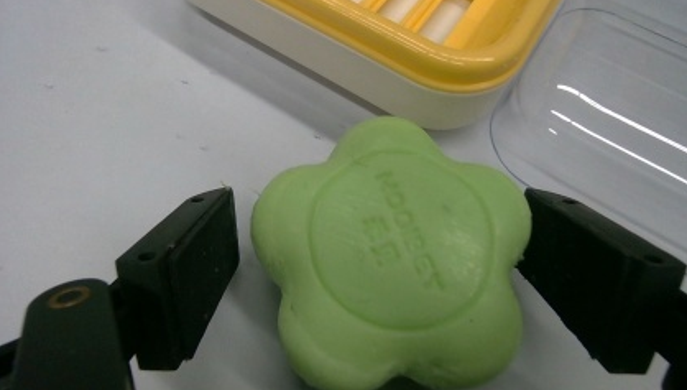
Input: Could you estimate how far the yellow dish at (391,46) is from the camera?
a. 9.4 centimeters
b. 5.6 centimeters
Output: a. 9.4 centimeters
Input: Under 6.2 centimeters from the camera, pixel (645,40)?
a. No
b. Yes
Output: a. No
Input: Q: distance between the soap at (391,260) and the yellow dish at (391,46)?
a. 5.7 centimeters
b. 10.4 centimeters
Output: a. 5.7 centimeters
